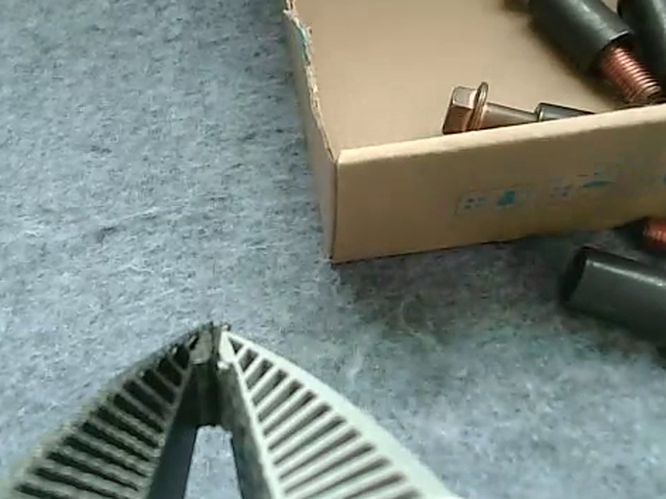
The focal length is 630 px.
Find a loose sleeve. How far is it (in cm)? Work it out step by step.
Pixel: (637, 292)
Endpoints: (625, 328), (646, 265)
Size in the image = √((646 - 625)² + (328 - 265)²) = 66 px
Physical size ≈ 1.7 cm
Depth = focal length · physical size / size in the image = 630 · 1.7 / 66 = 16.2 cm
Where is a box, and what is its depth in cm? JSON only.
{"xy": [481, 186], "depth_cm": 15.9}
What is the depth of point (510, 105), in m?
0.212
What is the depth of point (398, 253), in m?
0.189
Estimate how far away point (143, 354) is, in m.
0.184
